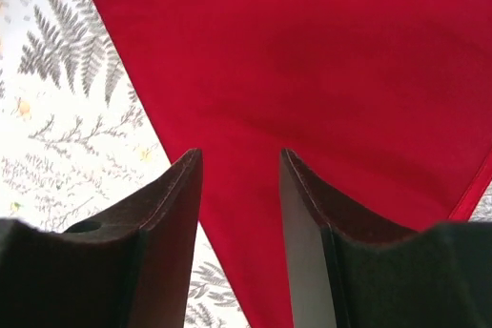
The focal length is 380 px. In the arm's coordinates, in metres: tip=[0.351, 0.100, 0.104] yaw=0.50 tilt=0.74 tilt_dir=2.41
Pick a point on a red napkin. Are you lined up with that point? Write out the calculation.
Red napkin: pixel (354, 23)
Spot straight below the gripper: (283, 115)
Error right in the image ≈ 0.039 m
Error up in the image ≈ 0.055 m
Image right, in the arm's axes = (cos(yaw), sin(yaw)) = (cos(0.50), sin(0.50)) = (0.878, 0.479)
Image up, in the arm's axes = (-sin(yaw), cos(yaw)) = (-0.479, 0.878)
Move = error right × image right + error up × image up = 0.039 × (0.878, 0.479) + 0.055 × (-0.479, 0.878) = (0.008, 0.067) m
Target = tip + move = (0.351, 0.100) + (0.008, 0.067) = (0.359, 0.167) m
Length of the move = √(0.008² + 0.067²) = 0.067 m
Lined up (within 0.02 m)? 0.067 ≥ 0.02, so no
